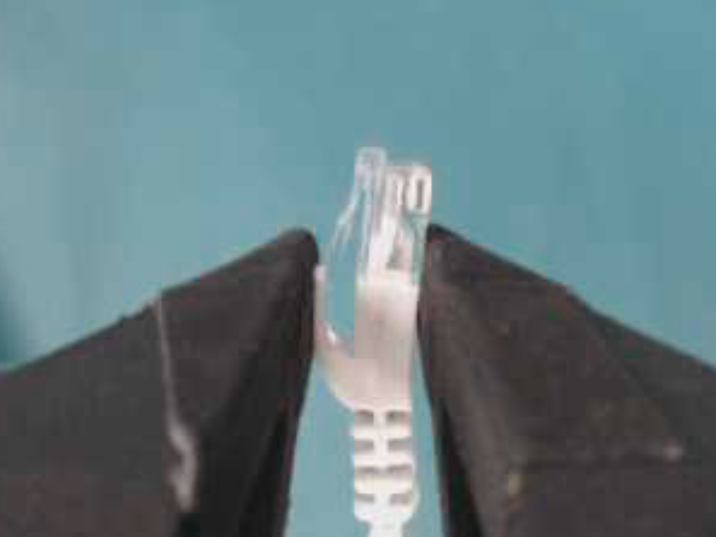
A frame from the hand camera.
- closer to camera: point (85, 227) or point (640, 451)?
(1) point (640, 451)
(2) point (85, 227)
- (1)
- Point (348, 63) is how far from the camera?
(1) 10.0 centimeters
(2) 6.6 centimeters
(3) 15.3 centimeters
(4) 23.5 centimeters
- (4)
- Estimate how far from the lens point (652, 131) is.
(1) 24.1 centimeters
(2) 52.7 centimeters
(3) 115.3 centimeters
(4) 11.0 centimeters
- (1)
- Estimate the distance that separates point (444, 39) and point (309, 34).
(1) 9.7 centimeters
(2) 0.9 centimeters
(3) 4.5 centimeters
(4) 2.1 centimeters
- (4)
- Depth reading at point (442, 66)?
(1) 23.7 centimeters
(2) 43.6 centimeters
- (1)
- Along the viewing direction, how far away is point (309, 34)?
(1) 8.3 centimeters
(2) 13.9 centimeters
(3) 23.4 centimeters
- (3)
